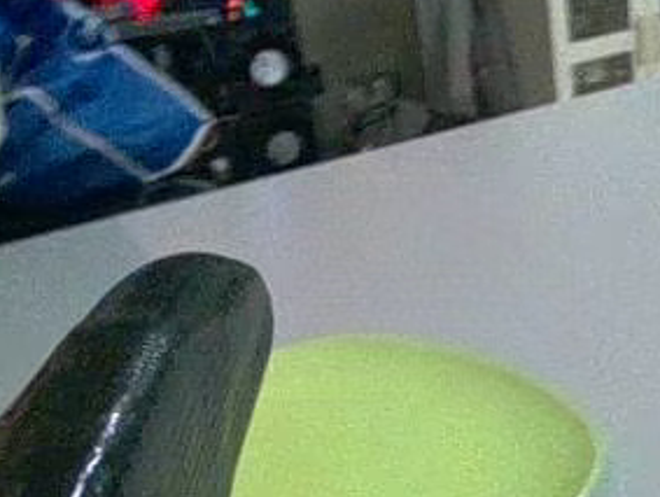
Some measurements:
What's the distance to the surface at <143, 285> from the camera position? [inches] Use a full sentence.

The range from the camera to the surface at <143, 285> is 3.5 inches.

What's the distance to the surface at <432, 488> from the camera position? [inches] Use a full sentence.

The range from the camera to the surface at <432, 488> is 15.4 inches.

What's the distance to the surface at <52, 143> from the camera position? [inches] Use a full sentence.

The range from the camera to the surface at <52, 143> is 37.9 inches.

